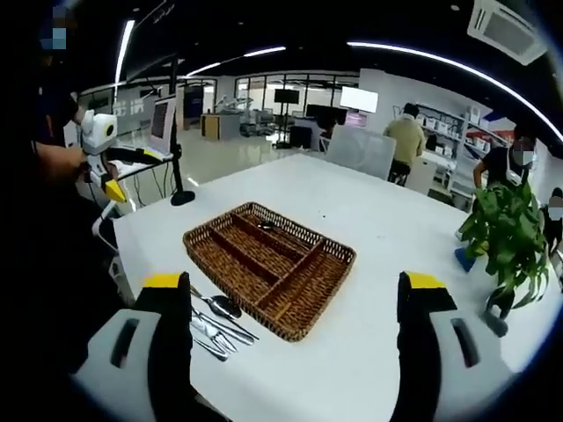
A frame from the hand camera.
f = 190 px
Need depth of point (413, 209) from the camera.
around 0.73 metres
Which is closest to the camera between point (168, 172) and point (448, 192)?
point (448, 192)
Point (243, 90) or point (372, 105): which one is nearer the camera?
point (372, 105)
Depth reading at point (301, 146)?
around 4.67 metres
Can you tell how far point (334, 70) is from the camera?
around 4.56 metres
